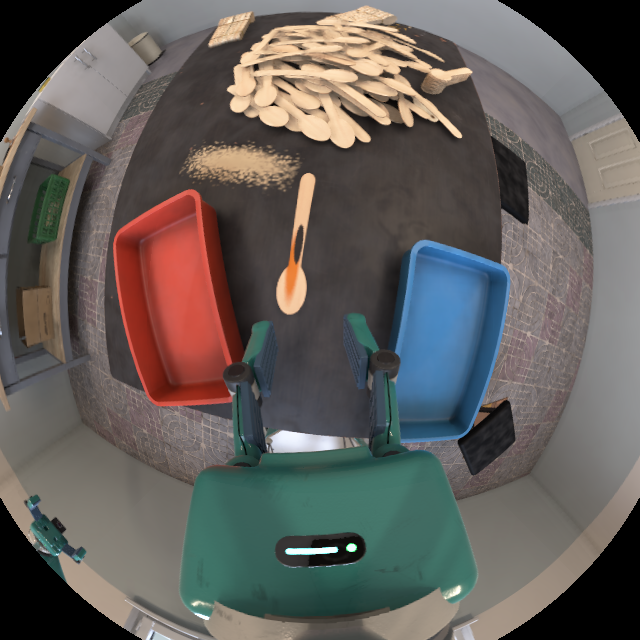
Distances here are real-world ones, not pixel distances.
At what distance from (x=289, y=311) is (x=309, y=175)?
0.154 metres

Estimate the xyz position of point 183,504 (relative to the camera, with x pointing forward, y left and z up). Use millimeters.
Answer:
(873, 887, -1199)

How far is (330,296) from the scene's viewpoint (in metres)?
0.230

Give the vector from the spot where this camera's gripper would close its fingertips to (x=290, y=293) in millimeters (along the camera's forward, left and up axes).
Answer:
(93, 25, 43)

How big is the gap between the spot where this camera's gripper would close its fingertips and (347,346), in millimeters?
23

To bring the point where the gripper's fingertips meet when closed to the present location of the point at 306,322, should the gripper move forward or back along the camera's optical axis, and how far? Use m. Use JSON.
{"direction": "forward", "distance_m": 0.099}

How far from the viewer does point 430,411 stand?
0.247m

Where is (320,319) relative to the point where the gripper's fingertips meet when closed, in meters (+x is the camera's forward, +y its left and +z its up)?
(0.098, -0.007, 0.016)

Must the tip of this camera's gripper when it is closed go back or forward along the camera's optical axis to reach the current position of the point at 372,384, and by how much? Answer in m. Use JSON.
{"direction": "back", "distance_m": 0.037}

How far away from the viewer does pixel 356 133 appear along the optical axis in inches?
7.67

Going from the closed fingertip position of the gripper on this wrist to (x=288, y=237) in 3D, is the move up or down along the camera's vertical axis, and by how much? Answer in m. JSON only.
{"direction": "up", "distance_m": 0.103}

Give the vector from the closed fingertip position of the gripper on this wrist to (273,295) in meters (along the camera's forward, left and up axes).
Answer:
(0.095, 0.043, 0.041)

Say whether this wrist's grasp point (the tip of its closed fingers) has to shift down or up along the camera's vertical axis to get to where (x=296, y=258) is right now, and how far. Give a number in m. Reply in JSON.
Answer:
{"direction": "up", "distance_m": 0.079}

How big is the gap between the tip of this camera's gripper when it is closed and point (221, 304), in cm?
11.5

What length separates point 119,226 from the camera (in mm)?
214

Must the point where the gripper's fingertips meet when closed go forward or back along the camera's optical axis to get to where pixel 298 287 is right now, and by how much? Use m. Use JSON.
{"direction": "forward", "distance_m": 0.091}

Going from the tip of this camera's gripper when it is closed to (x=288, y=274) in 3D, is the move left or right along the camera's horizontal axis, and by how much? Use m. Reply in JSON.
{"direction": "left", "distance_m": 0.027}

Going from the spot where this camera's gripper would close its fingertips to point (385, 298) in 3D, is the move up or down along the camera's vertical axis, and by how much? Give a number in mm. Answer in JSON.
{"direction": "up", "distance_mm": 38}
